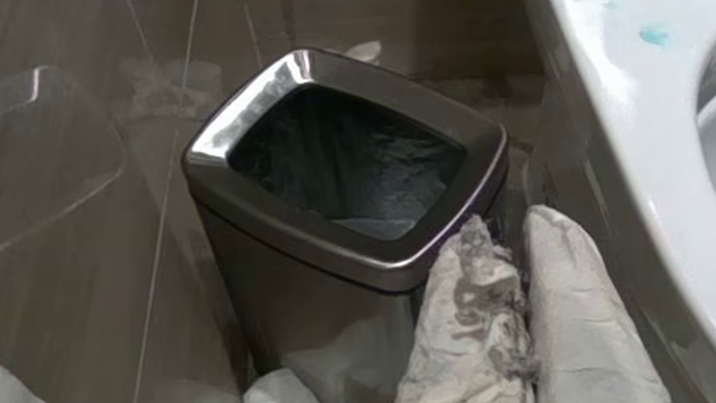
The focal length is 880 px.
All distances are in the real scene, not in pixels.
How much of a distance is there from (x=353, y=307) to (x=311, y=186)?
17.0cm

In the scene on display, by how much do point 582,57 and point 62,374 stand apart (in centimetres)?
35.1

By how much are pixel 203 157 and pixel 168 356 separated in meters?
0.156

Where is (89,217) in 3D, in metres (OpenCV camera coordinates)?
(-0.154, 0.011, 0.520)

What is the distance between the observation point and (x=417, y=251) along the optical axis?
0.607 meters

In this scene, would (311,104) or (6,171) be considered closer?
(6,171)

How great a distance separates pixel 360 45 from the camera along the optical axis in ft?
3.809

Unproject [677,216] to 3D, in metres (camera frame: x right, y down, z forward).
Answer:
(0.168, 0.008, 0.443)

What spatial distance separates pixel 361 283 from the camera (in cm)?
62.5

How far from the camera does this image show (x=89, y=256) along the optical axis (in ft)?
1.676

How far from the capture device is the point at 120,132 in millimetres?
595

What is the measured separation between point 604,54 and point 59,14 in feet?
1.056

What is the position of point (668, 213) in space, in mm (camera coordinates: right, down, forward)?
(163, 6, 444)

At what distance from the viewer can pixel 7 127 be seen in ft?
1.424

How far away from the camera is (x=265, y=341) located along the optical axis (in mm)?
787

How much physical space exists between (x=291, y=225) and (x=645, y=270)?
0.273 meters

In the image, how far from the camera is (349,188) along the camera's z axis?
31.33 inches

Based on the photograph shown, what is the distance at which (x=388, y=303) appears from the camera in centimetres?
64.3

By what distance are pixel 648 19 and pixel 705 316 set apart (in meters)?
0.236

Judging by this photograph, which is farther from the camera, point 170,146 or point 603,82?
point 170,146
